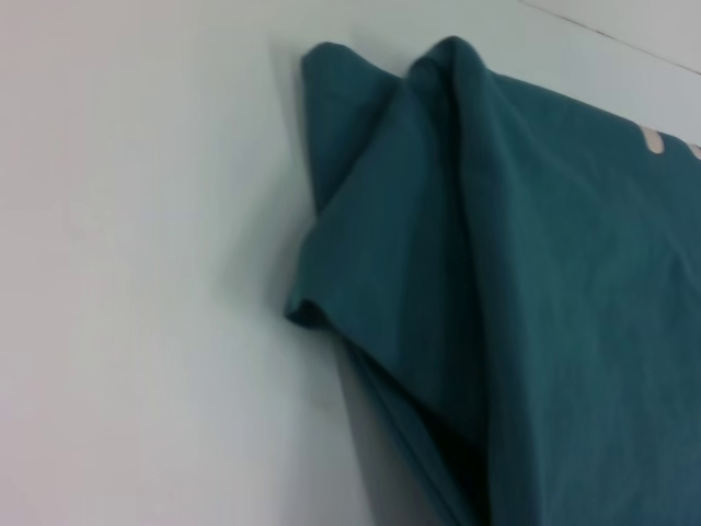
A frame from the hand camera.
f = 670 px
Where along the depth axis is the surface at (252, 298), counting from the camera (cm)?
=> around 21 cm
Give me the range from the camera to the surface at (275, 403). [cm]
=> around 20 cm
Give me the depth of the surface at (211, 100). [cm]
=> around 24 cm
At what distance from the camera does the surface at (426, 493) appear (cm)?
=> around 20 cm
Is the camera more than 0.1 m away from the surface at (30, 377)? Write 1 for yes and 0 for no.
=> 1
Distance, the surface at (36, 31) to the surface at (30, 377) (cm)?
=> around 11 cm
